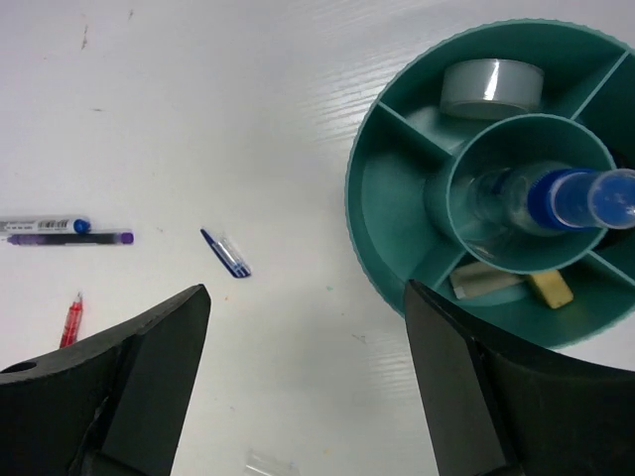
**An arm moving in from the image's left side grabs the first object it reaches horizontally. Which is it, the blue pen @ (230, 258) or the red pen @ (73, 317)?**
the red pen

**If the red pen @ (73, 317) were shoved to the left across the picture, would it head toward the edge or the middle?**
the edge

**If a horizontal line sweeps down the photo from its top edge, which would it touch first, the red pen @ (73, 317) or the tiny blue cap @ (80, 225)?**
the tiny blue cap

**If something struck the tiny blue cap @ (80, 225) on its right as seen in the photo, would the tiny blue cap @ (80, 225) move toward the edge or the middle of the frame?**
the edge

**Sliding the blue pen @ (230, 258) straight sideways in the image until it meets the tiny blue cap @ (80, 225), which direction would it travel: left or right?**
left

